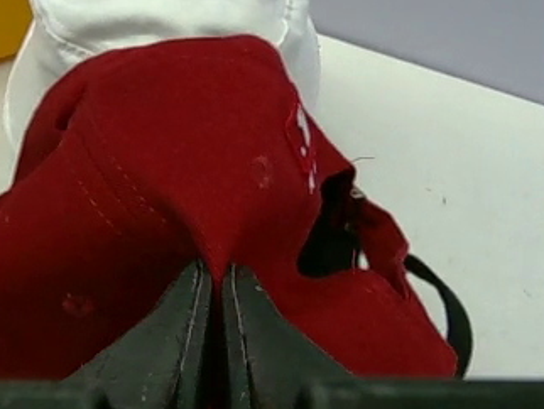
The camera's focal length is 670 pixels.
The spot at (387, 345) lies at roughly 17.2 centimetres from the camera.
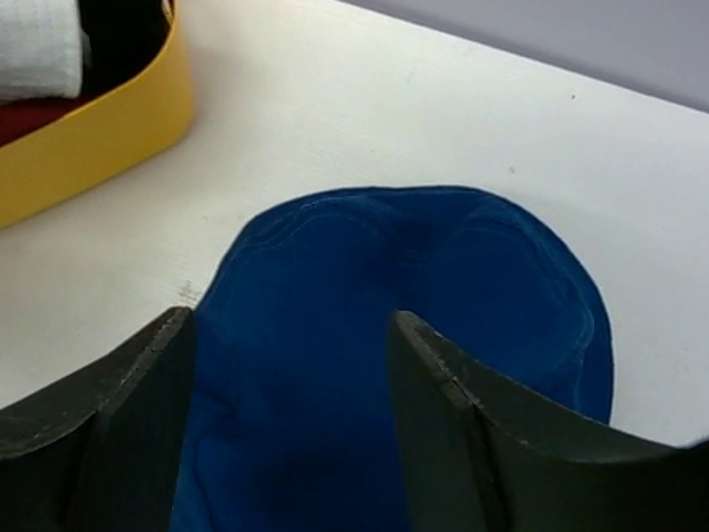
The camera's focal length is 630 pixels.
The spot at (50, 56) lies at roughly 29.4 centimetres from the camera.
